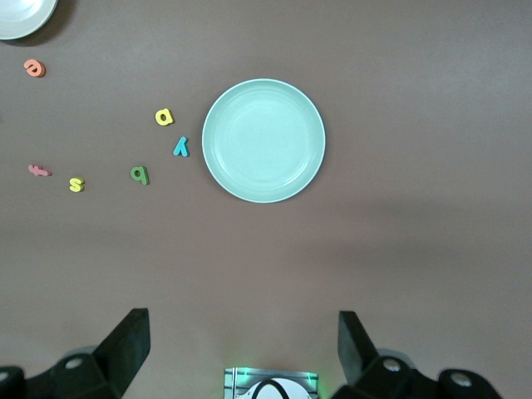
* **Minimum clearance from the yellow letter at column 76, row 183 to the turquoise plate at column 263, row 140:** 22 cm
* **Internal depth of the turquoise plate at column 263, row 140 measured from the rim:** 2 cm
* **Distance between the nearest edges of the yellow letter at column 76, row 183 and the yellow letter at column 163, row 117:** 17 cm
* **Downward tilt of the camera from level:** 75 degrees
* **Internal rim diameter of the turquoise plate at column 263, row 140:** 19 cm
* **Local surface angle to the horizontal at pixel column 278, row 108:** 4 degrees
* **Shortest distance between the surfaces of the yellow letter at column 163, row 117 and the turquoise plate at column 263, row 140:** 6 cm
